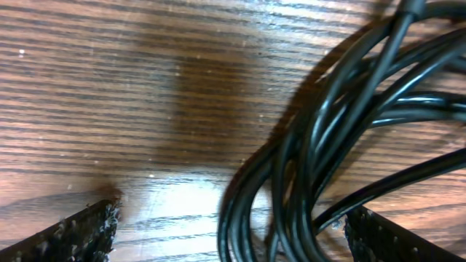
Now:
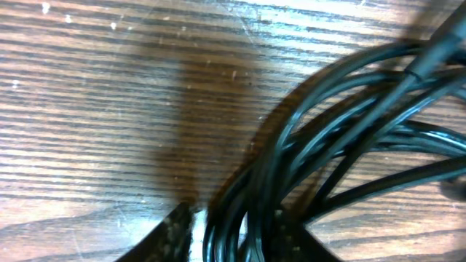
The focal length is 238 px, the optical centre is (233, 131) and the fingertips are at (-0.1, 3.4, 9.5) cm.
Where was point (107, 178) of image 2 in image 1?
[115, 152]
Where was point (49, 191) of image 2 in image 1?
[57, 166]
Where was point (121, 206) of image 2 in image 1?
[130, 180]
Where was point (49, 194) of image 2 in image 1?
[56, 169]
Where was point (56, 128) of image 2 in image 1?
[64, 100]
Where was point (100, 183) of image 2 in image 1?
[108, 156]
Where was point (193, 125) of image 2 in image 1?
[202, 97]
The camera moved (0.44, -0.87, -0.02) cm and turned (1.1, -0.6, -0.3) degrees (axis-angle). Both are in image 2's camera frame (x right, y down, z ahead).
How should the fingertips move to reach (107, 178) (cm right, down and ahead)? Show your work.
In image 1: (115, 152)
Lens distortion: small
Corrected for the turn = (115, 152) rotated by (-1.1, 0.6, 0.3) degrees = (118, 156)
Disparity in y = 156 − 178 = -22 px
Pixels from centre = 156 − 131 = 25 px
Depth = (focal length × move down − pixels from centre × move ahead) / disparity = (238 × (-0.87) − 25 × (-0.02)) / (-22) = (-207.06 − (-0.5)) / (-22) = -206.56 / (-22) = 9.4 cm
Right of the camera = (x − centre x) × depth / focal length = (107 − 233) × 9.4 / 238 = -5.0 cm
Down from the camera = (y − centre y) × depth / focal length = (178 − 131) × 9.4 / 238 = 1.9 cm
From the fingertips = (right, down, depth) − fingertips = (-5.0, 1.9, 9.4) − (-0.1, 3.4, 9.5) = (-4.9, -1.5, -0.1) cm
Is that point where the fingertips would close? maybe
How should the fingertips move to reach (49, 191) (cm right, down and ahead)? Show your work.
In image 1: (57, 166)
Lens distortion: small
Corrected for the turn = (57, 166) rotated by (-1.1, 0.6, 0.3) degrees = (60, 169)
Disparity in y = 169 − 191 = -22 px
Pixels from centre = 169 − 131 = 38 px
Depth = (focal length × move down − pixels from centre × move ahead) / disparity = (238 × (-0.87) − 38 × (-0.02)) / (-22) = (-207.06 − (-0.76)) / (-22) = -206.3 / (-22) = 9.4 cm
Right of the camera = (x − centre x) × depth / focal length = (49 − 233) × 9.4 / 238 = -7.3 cm
Down from the camera = (y − centre y) × depth / focal length = (191 − 131) × 9.4 / 238 = 2.4 cm
From the fingertips = (right, down, depth) − fingertips = (-7.3, 2.4, 9.4) − (-0.1, 3.4, 9.5) = (-7.2, -1.0, -0.1) cm
Is that point where the fingertips would close? no
